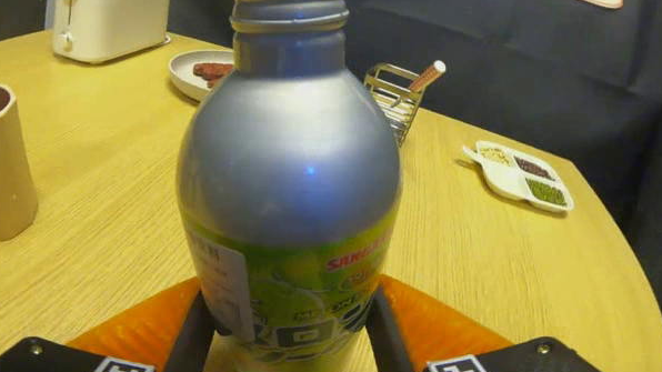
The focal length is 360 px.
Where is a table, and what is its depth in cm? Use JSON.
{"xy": [108, 211], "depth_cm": 25.4}
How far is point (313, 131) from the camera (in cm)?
8.0
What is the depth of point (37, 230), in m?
0.218
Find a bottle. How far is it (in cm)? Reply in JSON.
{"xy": [289, 168], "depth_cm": 7.7}
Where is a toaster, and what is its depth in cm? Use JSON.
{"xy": [111, 11], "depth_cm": 52.1}
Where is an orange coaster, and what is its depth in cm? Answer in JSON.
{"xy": [152, 328], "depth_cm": 9.6}
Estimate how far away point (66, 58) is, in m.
0.551
